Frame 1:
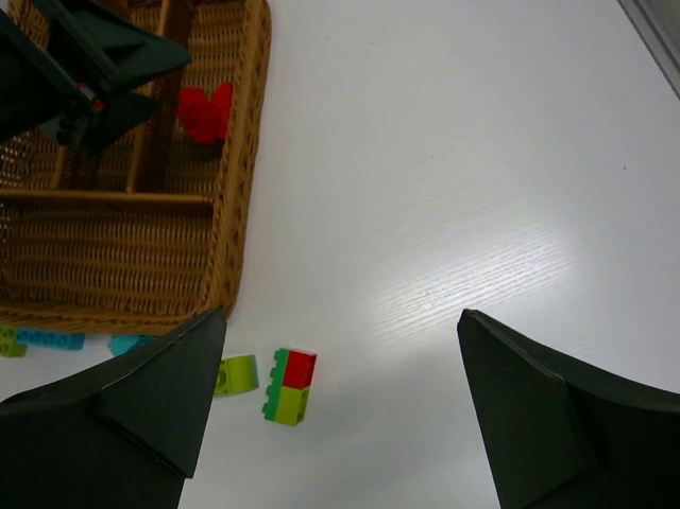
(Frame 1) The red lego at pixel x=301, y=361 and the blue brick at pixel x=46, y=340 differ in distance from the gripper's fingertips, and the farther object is the blue brick.
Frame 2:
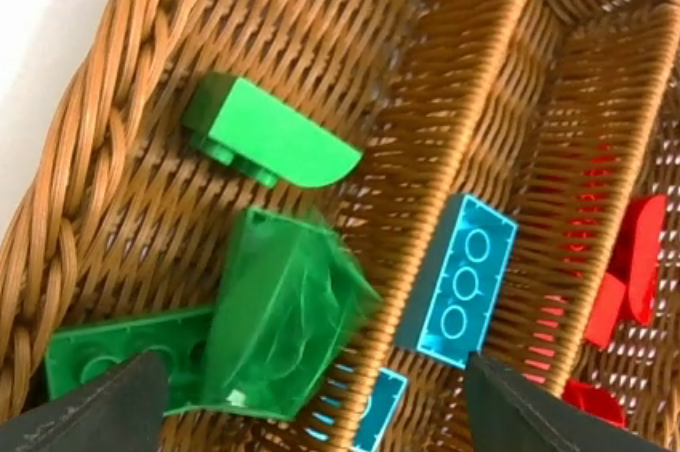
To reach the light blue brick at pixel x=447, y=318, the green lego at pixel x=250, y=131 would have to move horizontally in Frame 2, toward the right.
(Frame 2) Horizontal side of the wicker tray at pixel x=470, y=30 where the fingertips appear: left
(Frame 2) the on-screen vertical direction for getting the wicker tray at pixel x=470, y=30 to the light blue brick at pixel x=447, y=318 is down
